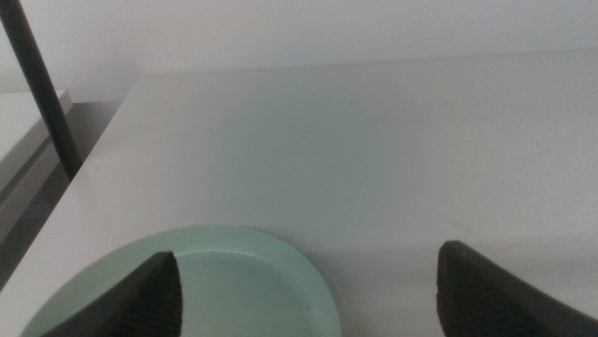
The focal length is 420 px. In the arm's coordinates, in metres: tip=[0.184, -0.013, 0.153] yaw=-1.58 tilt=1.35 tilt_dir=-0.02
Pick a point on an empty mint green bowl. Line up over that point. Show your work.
Empty mint green bowl: at (234, 290)
Where the gripper would land: below the picture
Gap right in the picture ≈ -0.047 m
Gap up in the picture ≈ 0.111 m
Picture right, in the arm's axes = (cos(yaw), sin(yaw)) = (cos(-1.58), sin(-1.58)) = (-0.009, -1.000)
Picture up, in the arm's axes = (-sin(yaw), cos(yaw)) = (1.000, -0.009)
Move = gap right × picture right + gap up × picture up = -0.047 × (-0.009, -1.000) + 0.111 × (1.000, -0.009) = (0.111, 0.046) m
New position = tip + move = (0.184, -0.013) + (0.111, 0.046) = (0.295, 0.033) m
Distance to move = √(0.111² + 0.046²) = 0.120 m
Lined up before the move (within 0.02 m)? 0.120 ≥ 0.02, so no
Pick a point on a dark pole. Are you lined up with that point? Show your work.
Dark pole: at (42, 89)
Where the gripper would land: below the picture
Gap right in the picture ≈ -0.232 m
Gap up in the picture ≈ 0.278 m
Picture right, in the arm's axes = (cos(yaw), sin(yaw)) = (cos(-1.58), sin(-1.58)) = (-0.009, -1.000)
Picture up, in the arm's axes = (-sin(yaw), cos(yaw)) = (1.000, -0.009)
Move = gap right × picture right + gap up × picture up = -0.232 × (-0.009, -1.000) + 0.278 × (1.000, -0.009) = (0.280, 0.229) m
New position = tip + move = (0.184, -0.013) + (0.280, 0.229) = (0.464, 0.216) m
Distance to move = √(0.280² + 0.229²) = 0.362 m
Lined up (within 0.02 m)? 0.362 ≥ 0.02, so no
